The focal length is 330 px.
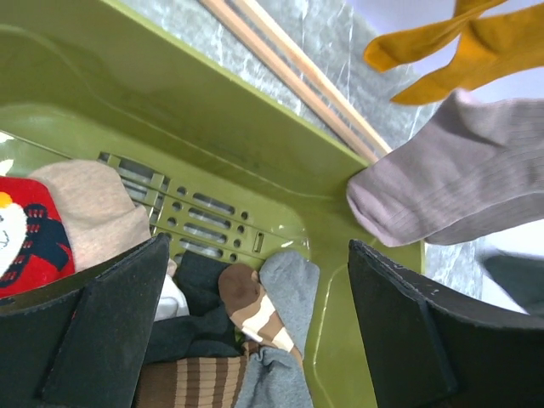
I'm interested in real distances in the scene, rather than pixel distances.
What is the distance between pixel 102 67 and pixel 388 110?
50.2 centimetres

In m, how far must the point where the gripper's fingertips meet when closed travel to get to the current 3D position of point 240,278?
0.195

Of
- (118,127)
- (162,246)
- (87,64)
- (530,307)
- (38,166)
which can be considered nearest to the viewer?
(162,246)

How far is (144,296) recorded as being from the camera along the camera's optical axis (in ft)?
0.400

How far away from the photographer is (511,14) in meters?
0.342

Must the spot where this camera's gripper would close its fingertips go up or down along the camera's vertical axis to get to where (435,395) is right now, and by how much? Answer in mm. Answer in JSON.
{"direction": "down", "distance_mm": 23}

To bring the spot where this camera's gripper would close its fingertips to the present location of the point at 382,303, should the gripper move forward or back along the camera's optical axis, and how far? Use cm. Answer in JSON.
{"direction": "back", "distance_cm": 4.6}

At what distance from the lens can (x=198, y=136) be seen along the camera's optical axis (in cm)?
27.6

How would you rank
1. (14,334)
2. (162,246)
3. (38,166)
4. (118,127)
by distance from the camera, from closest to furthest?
(14,334)
(162,246)
(38,166)
(118,127)

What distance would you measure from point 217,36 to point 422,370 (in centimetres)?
40.4

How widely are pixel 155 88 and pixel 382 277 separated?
0.192m

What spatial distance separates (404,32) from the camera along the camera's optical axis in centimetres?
42.4

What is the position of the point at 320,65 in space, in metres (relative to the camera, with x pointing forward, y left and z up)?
(0.490, -0.074, 0.207)

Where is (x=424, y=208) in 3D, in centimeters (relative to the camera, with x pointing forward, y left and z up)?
(26.3, -12.2, -0.2)

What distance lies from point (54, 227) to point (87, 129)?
0.095 m

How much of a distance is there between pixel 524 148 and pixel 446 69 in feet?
0.848

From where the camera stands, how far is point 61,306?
0.245 feet

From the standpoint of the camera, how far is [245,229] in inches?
14.64

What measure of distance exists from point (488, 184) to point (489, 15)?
0.257 m

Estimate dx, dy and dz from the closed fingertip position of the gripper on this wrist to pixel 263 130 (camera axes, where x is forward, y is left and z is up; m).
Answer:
(0.097, -0.001, 0.074)

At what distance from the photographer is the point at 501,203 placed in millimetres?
236

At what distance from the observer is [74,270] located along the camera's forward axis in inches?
9.21

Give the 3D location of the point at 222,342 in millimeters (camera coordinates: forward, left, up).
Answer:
(297, 43, -122)

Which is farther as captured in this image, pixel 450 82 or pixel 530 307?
pixel 450 82

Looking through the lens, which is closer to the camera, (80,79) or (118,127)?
(80,79)

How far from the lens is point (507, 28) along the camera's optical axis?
348mm

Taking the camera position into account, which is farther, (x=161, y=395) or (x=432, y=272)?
(x=432, y=272)
